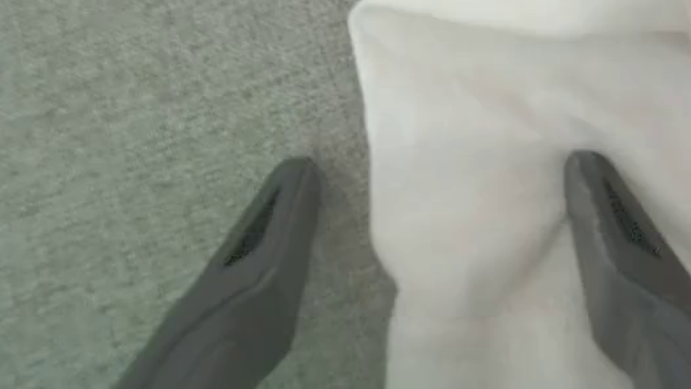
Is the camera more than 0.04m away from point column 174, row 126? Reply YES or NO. YES
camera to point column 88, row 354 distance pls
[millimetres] 104mm
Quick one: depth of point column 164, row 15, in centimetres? 11.0cm
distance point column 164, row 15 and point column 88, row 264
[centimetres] 4.0cm
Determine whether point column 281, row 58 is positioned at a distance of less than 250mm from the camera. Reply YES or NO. YES
